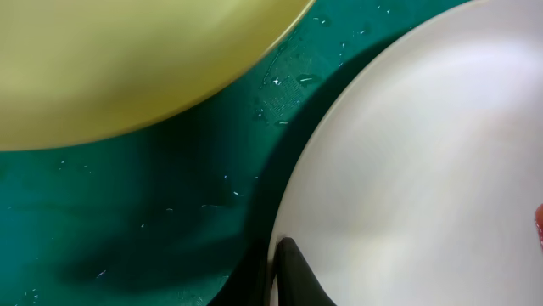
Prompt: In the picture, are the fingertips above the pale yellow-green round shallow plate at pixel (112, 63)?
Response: No.

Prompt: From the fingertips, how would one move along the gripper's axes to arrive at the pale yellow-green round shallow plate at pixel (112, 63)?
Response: 4.8 cm left, 6.0 cm up and 1.5 cm forward, relative to the hand.

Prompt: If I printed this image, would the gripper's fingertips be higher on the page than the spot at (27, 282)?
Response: Yes.

